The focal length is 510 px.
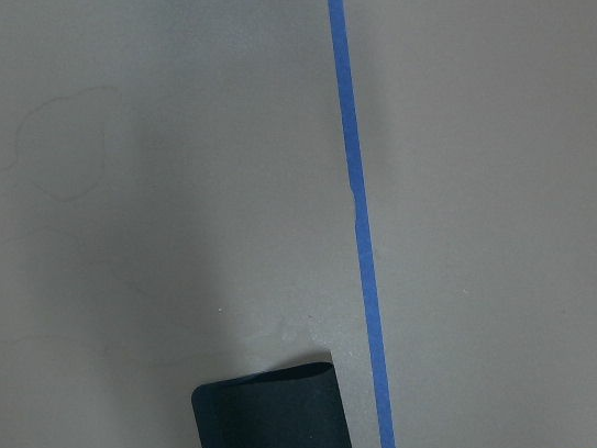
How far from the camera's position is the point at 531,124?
0.353m

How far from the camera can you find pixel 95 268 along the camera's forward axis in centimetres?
34.8

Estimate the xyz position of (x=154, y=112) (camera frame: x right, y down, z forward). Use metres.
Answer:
(-0.098, -0.076, 0.342)

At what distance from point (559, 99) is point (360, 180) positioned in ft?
0.479

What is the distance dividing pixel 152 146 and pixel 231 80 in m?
0.070

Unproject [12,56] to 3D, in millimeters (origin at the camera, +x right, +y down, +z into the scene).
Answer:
(-193, -113, 335)

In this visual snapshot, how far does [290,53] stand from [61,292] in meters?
0.229

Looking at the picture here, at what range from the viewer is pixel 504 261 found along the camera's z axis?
35.9 centimetres

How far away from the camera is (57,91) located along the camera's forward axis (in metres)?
0.338

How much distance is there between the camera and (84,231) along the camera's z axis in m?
0.346

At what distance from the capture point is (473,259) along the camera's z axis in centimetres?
35.8

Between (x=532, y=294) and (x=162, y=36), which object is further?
(x=532, y=294)

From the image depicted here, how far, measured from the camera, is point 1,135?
0.339m

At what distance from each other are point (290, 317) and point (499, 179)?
174 millimetres

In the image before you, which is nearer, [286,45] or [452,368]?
[286,45]

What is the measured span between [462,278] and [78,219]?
27.0cm

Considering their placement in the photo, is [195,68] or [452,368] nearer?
[195,68]

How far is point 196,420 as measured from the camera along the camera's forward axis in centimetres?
35.6

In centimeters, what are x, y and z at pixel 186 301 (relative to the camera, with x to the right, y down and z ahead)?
(-7.9, 5.4, 35.3)

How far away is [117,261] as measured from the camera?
0.349m

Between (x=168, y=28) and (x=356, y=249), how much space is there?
198 mm
